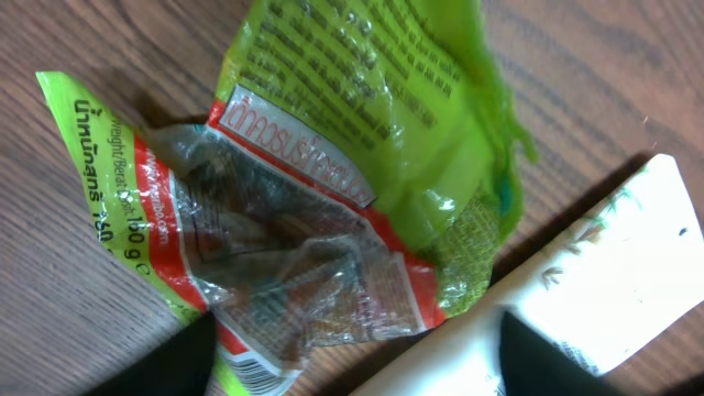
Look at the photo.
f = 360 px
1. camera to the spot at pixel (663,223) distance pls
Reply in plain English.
I'd estimate 15 cm.
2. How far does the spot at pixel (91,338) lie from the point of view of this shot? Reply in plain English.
15 cm, roughly.
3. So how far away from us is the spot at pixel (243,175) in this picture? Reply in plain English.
11 cm, roughly.
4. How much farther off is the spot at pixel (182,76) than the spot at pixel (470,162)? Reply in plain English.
It's 3 cm deeper.
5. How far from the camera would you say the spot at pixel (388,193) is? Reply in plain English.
Around 10 cm.
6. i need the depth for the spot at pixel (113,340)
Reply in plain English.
It's 15 cm away.
